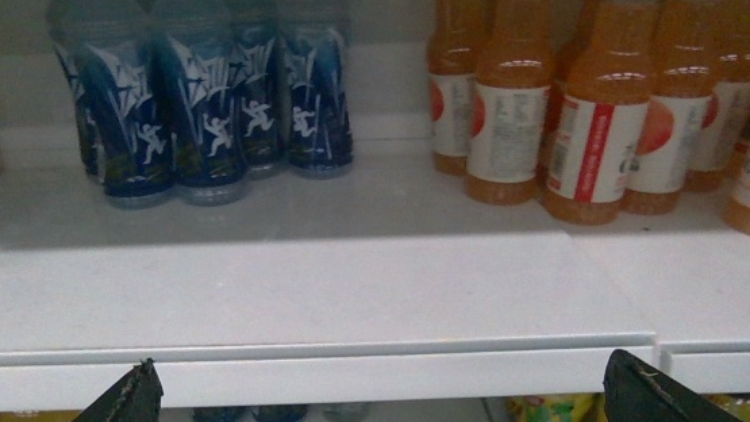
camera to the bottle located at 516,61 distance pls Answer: ~43.1 cm.
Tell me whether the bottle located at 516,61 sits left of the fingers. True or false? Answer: False.
